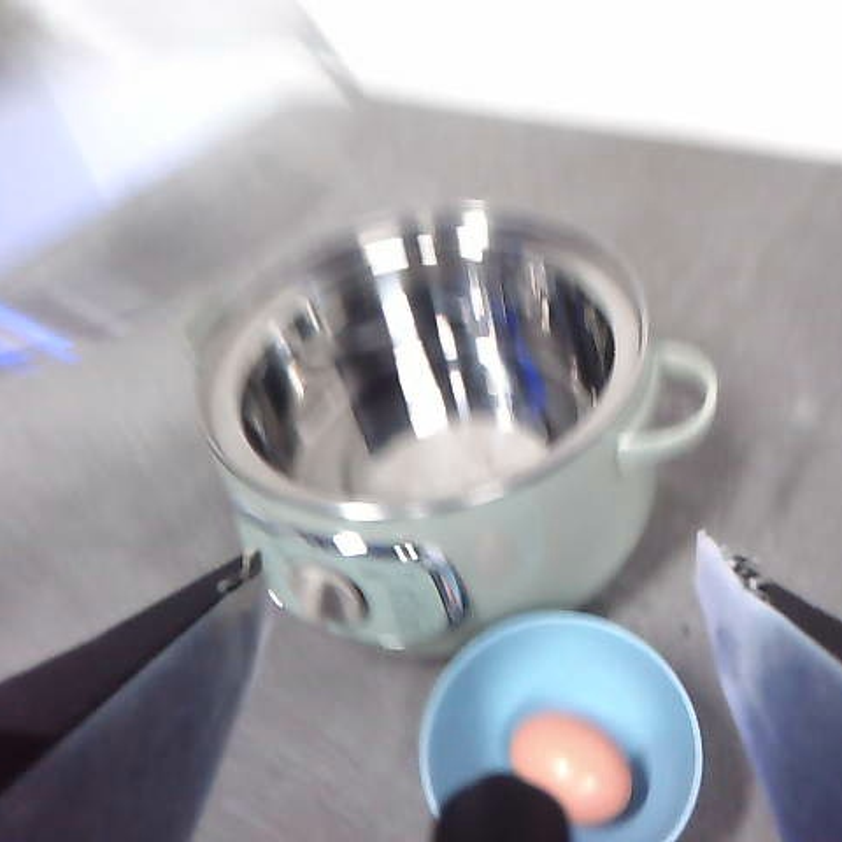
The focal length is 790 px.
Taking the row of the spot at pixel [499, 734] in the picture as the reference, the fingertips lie above it.
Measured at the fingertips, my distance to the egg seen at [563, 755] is 0.254 metres.
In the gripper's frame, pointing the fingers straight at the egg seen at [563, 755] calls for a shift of 0.034 metres right and 0.195 metres down.
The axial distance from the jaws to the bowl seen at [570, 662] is 0.204 metres.
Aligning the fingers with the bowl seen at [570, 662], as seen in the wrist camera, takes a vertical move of 0.180 metres down.
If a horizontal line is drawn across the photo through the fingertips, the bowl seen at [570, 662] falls below it.
